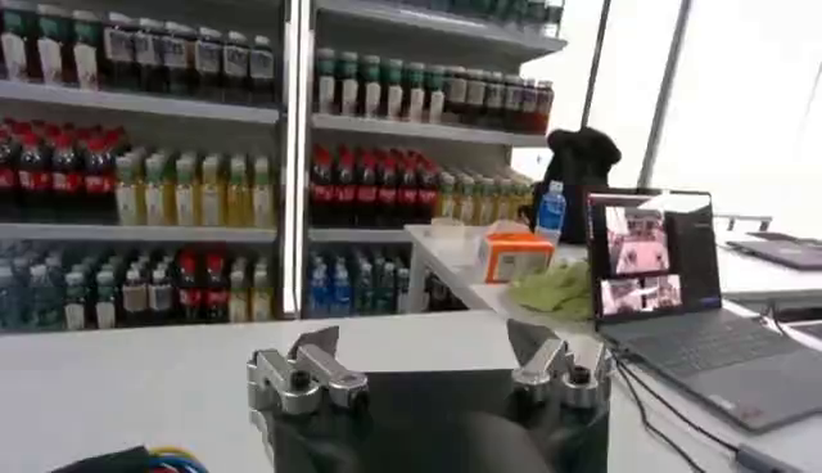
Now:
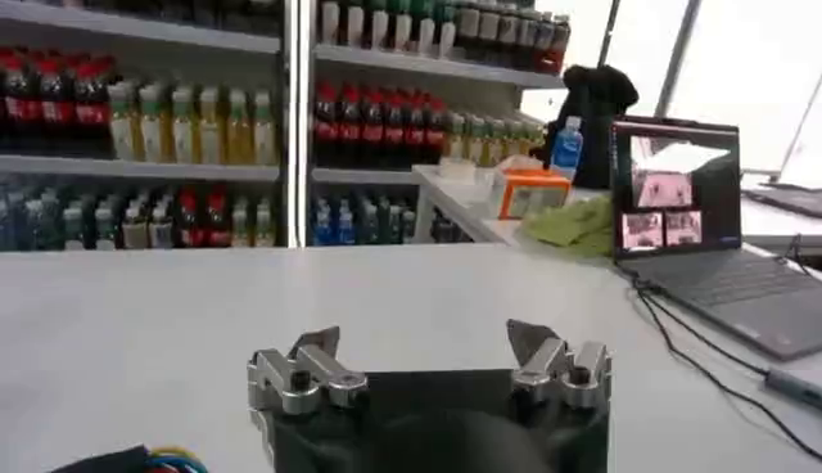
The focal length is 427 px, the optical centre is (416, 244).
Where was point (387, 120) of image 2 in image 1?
[380, 181]
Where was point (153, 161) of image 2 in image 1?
[155, 225]
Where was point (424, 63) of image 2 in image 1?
[415, 128]
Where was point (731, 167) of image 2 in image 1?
[705, 232]
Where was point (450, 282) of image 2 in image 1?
[433, 355]
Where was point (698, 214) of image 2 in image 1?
[676, 277]
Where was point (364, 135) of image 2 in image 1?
[358, 196]
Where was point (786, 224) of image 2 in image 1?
[772, 278]
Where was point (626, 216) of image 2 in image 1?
[604, 282]
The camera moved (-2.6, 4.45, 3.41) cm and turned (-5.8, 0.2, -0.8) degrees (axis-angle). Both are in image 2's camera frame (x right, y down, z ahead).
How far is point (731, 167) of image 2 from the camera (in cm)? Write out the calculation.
Match in image 1: (705, 232)
Lens distortion: small
With the camera's turn undone = (705, 232) rotated by (5.8, -0.2, 0.8) degrees = (705, 193)
Shift in x = 705 - 731 = -26 px
Pixels from centre = 705 - 416 = 289 px
Depth = (focal length · move right - pixels from centre · move ahead) / shift = (427 · (-2.6) - 289 · 3.41) / (-26) = (-1110.2 - 985.49) / (-26) = -2095.69 / (-26) = 80.6 cm
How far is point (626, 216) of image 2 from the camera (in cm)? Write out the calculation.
Match in image 1: (604, 282)
Lens distortion: small
With the camera's turn undone = (604, 282) rotated by (5.8, -0.2, 0.8) degrees = (601, 241)
Shift in x = 601 - 626 = -25 px
Pixels from centre = 601 - 416 = 185 px
Depth = (focal length · move right - pixels from centre · move ahead) / shift = (427 · (-2.6) - 185 · 3.41) / (-25) = (-1110.2 - 630.85) / (-25) = -1741.05 / (-25) = 69.6 cm
